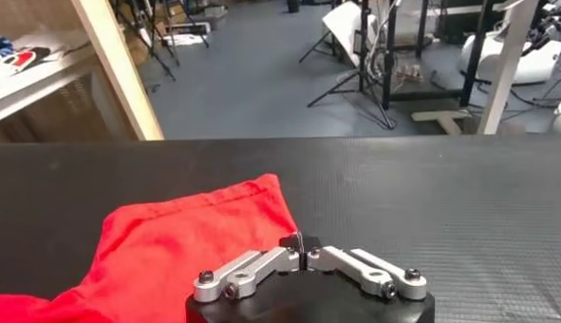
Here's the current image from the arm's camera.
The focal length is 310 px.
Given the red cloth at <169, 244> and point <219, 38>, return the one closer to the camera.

The red cloth at <169, 244>, I think.

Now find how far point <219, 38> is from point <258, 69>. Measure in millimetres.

About 1534 mm apart.

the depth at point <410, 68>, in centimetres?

244.0 cm from the camera.

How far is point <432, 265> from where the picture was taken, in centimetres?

Estimated at 19.5 cm.

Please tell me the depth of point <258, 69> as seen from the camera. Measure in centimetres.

299.9 cm from the camera.

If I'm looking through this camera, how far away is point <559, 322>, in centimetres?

Depth: 16.0 cm.

